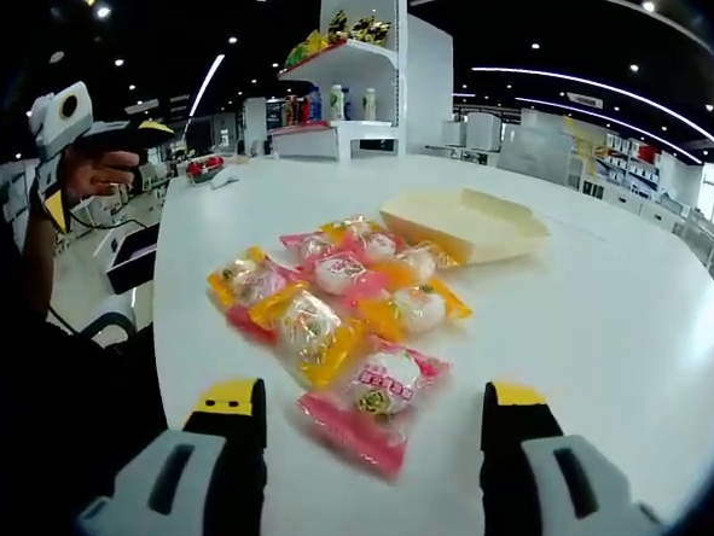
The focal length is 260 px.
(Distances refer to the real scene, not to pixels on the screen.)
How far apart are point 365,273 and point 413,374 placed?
91mm

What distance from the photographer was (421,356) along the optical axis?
0.406 feet

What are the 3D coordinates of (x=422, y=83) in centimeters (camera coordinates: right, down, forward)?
(74.2, -218.6, 237.9)

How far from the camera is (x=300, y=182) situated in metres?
0.605

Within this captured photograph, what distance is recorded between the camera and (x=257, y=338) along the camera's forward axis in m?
0.158

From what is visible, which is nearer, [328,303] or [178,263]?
[328,303]

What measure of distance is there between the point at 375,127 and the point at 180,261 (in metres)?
0.967

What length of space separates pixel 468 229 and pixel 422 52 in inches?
126.78

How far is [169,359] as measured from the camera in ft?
0.439

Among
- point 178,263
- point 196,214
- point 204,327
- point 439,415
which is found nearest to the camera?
point 439,415

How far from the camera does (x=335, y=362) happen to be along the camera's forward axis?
0.130 m

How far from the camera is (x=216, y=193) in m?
0.589

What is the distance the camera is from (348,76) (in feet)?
3.454

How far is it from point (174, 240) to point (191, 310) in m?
0.212

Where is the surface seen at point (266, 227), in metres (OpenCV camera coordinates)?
(-0.126, -0.056, 0.337)

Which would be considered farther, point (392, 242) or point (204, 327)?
point (392, 242)

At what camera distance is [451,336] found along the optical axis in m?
0.154

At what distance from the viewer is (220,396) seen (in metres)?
0.081

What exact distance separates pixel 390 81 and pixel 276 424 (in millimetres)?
1270

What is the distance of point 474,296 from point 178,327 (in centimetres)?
23.9

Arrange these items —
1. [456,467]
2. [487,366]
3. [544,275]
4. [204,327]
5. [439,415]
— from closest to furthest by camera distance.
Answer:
[456,467]
[439,415]
[487,366]
[204,327]
[544,275]

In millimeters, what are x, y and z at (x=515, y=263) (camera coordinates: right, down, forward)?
(167, -4, 234)

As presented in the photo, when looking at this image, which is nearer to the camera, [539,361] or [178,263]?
[539,361]
